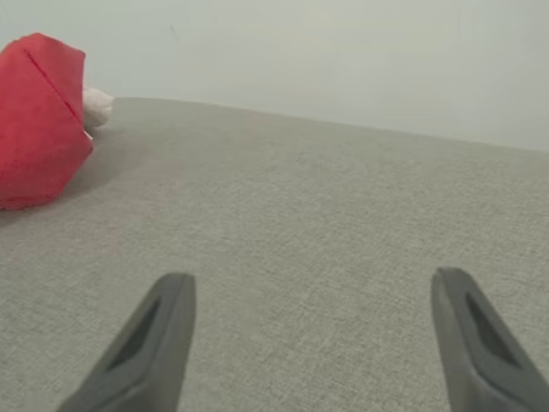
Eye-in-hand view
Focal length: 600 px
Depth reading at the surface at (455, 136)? 0.586 metres.
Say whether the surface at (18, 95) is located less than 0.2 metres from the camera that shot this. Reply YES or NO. NO.
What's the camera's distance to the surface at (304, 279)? 0.268 metres.
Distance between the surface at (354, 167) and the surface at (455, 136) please 0.255 metres.
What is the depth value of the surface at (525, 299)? 0.229 metres.
